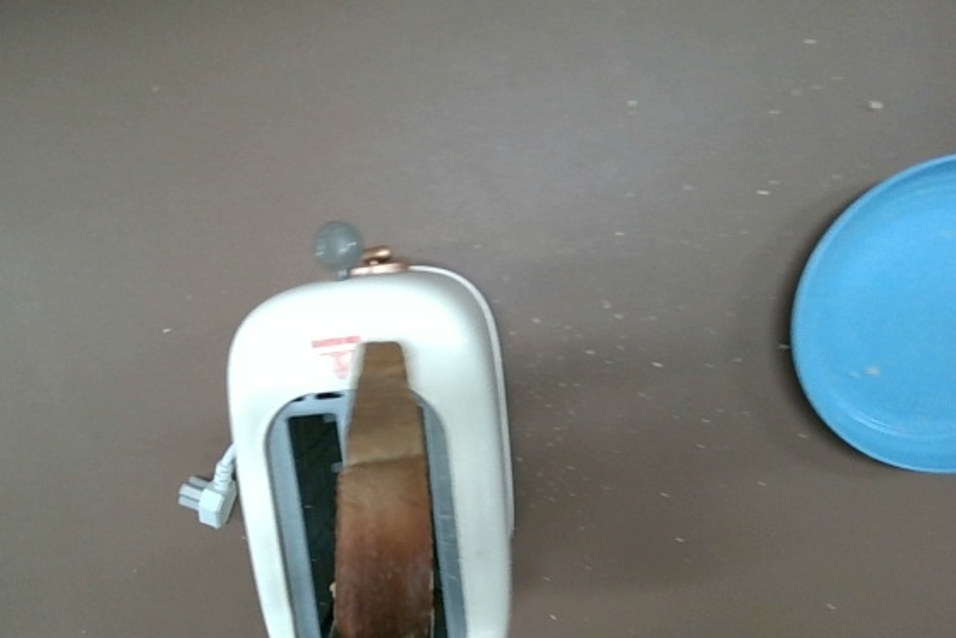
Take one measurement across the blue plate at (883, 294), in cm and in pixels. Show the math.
Physical size ~ 17.3 cm
Edge pixels: (879, 186), (879, 458)
Size in pixels = 458 - 186 = 272 px
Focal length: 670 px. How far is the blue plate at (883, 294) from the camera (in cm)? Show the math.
Distance = focal length * physical size / size in pixels = 670 * 17.3 / 272 = 42.6 cm
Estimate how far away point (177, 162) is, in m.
0.459
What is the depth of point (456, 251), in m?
0.452
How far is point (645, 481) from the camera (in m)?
0.469
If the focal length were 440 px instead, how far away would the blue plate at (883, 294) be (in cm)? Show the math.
Distance = focal length * physical size / size in pixels = 440 * 17.3 / 272 = 28.0 cm
